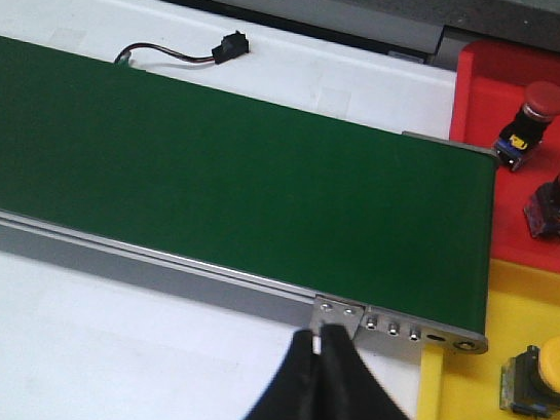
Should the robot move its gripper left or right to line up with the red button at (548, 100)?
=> right
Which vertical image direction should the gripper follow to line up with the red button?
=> up
